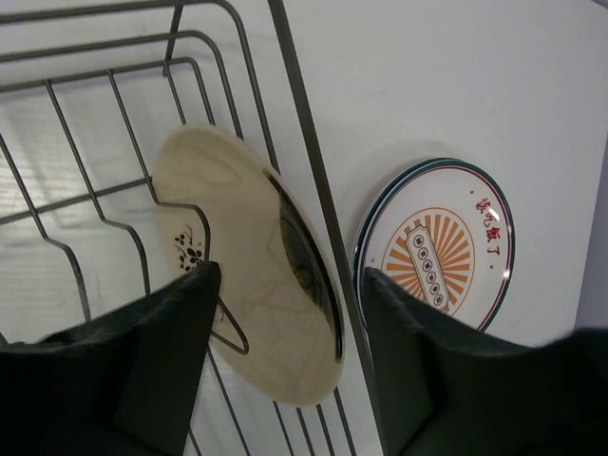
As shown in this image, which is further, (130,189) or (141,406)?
(130,189)

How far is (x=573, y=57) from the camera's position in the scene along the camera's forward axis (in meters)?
0.40

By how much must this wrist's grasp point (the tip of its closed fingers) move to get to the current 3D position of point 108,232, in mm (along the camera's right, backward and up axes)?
(-114, -78, 16)

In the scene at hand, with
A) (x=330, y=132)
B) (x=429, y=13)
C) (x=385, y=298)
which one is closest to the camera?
(x=385, y=298)

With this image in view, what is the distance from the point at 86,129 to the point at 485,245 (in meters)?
0.34

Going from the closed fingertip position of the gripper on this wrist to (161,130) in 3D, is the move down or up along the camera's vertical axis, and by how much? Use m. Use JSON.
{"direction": "up", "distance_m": 0.080}

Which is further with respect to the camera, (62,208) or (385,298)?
(62,208)

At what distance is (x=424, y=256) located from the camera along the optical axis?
32.4 centimetres

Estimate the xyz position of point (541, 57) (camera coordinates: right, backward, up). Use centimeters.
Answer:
(24.2, -37.5, 17.7)

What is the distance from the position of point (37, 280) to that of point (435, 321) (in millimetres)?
226

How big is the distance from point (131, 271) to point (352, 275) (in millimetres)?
154

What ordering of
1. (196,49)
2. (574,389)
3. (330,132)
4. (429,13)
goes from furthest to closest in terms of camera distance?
(429,13)
(330,132)
(196,49)
(574,389)

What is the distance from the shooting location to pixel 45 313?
0.22 meters

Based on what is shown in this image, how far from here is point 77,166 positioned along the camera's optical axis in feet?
0.71

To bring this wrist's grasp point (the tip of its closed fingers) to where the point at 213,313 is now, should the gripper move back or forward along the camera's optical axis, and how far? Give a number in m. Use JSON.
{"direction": "back", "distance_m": 0.040}

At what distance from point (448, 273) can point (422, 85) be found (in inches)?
6.59

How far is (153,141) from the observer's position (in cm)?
23.1

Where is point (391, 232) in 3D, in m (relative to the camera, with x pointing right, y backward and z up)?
(0.072, -0.305, -0.001)

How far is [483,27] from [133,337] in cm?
38.7

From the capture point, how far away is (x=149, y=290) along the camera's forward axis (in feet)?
0.79

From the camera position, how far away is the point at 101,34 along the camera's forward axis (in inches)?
8.34

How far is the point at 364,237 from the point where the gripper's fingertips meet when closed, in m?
0.14

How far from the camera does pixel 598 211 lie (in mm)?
465

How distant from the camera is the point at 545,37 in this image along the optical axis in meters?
0.37

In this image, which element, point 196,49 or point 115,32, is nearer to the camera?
point 115,32

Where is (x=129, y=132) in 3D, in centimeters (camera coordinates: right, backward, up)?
(-10.5, -22.4, 6.0)

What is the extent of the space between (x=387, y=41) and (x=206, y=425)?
0.29 meters
